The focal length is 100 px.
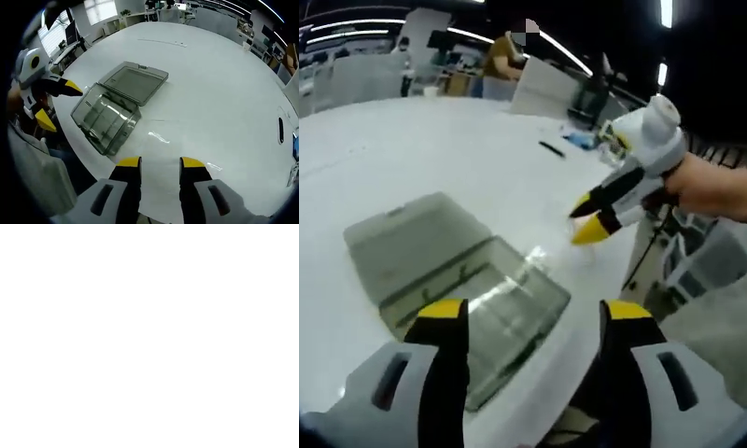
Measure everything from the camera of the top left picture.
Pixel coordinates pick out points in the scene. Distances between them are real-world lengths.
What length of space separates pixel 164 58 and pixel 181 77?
0.121 metres

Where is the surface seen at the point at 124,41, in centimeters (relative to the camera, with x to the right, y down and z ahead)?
(-20.0, -44.7, 46.2)

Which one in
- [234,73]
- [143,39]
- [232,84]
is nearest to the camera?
[232,84]

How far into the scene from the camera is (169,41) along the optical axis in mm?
404

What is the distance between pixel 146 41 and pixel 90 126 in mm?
488

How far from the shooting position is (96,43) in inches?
22.14

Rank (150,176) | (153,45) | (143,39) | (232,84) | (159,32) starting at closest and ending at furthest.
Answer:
(150,176), (232,84), (153,45), (143,39), (159,32)

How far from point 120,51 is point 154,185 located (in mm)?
531

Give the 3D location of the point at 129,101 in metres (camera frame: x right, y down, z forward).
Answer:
(-0.057, -0.025, 0.195)

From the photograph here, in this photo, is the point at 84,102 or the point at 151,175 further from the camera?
the point at 84,102

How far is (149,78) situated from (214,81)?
0.205 m

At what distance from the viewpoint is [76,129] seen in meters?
0.215

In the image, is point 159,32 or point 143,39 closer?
point 143,39

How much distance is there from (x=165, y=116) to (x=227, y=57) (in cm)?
45.4

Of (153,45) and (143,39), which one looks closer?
(153,45)

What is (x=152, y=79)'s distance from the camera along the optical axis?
25.7 cm

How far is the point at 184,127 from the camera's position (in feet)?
0.665

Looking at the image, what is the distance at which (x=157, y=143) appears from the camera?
0.628 ft

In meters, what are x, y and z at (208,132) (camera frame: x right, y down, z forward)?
(0.111, 0.042, 0.193)

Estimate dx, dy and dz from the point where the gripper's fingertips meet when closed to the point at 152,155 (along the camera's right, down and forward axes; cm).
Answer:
(-2.2, 2.7, 5.3)

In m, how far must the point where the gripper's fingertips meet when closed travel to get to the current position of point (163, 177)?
0.073

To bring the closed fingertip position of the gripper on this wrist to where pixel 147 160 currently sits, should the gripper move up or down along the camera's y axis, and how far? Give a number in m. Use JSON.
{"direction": "down", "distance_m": 0.037}

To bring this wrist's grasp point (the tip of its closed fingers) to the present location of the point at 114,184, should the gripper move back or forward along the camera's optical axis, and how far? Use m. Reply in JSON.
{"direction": "back", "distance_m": 0.076}

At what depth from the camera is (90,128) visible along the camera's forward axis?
0.701 ft

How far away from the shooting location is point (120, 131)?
0.161 m

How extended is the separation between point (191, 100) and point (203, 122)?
2.50 inches

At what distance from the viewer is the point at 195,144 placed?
184 millimetres
